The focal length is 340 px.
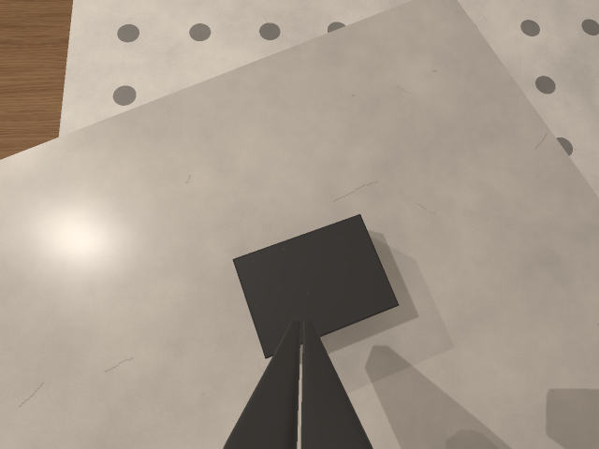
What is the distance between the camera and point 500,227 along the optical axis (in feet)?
0.787

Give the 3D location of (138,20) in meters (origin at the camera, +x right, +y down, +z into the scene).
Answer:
(-0.126, -0.159, 0.264)

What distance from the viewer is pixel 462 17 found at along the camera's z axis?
0.925 ft

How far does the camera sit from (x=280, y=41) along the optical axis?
267 millimetres

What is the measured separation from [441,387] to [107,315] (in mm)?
214

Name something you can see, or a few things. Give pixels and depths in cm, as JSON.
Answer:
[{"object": "block", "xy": [314, 282], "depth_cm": 19.2}]

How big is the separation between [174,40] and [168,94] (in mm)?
47

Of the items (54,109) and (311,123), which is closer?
(311,123)

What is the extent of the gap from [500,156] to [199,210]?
0.731 ft

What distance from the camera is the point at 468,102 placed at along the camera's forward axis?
0.862 feet

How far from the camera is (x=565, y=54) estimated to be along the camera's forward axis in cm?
27.9

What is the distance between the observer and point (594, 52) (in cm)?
28.1

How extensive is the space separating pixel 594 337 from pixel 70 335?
1.107ft

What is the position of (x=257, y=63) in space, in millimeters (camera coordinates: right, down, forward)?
(-32, -124, 261)

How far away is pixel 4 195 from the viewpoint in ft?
0.741

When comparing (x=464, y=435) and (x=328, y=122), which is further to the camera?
(x=328, y=122)

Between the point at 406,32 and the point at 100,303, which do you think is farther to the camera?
the point at 406,32

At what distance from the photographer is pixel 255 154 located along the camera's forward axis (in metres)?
0.243
